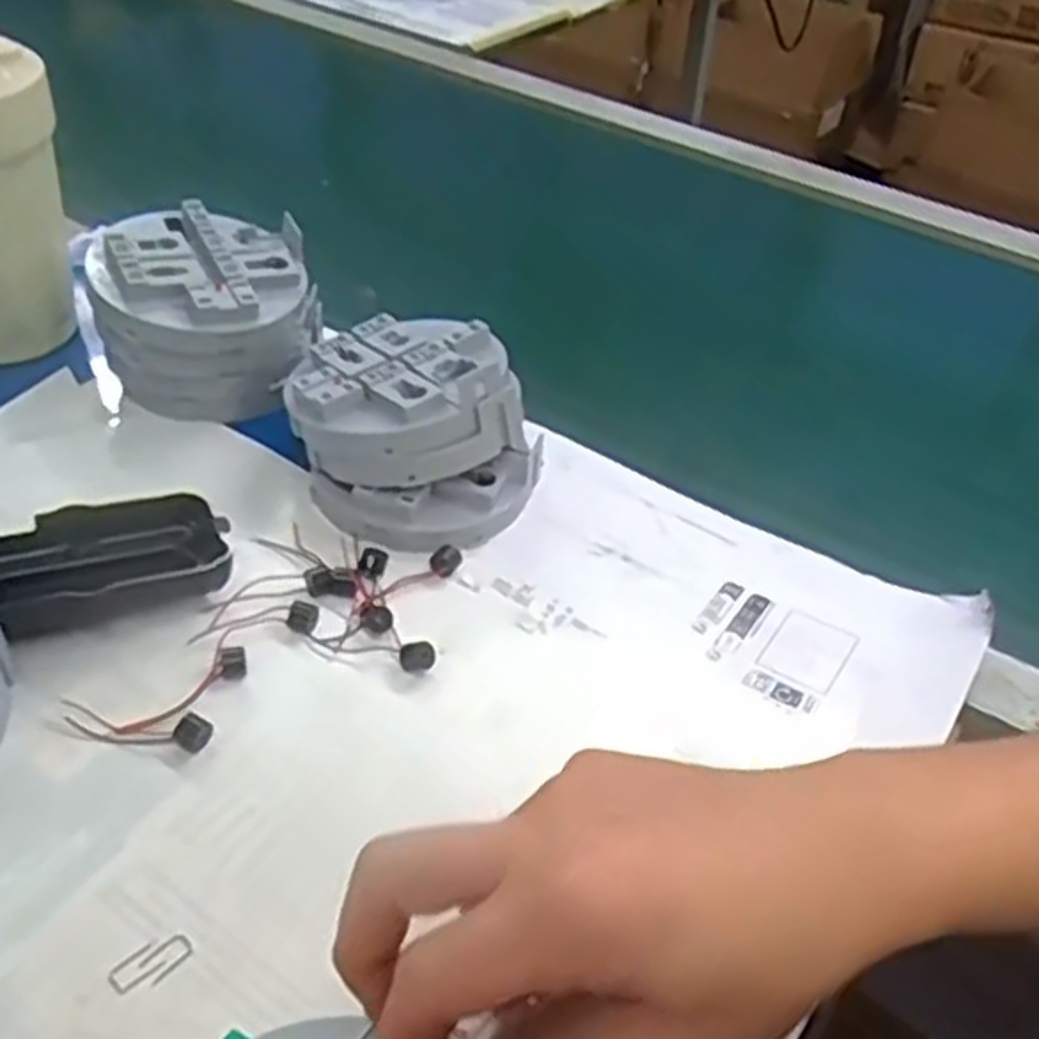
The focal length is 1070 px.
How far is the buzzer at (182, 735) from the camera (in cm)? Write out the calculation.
Opposite edges: (70, 725), (213, 725)
Real span ≈ 5.3 cm
Span in the image = 213 − 70 = 143 px
Depth = focal length × real span / span in the image = 1070 × 5.3 / 143 = 39.7 cm
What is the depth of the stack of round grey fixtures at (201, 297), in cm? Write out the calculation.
Opposite edges: (91, 310), (321, 310)
Real span ≈ 11.7 cm
Span in the image = 321 − 91 = 230 px
Depth = focal length × real span / span in the image = 1070 × 11.7 / 230 = 54.4 cm
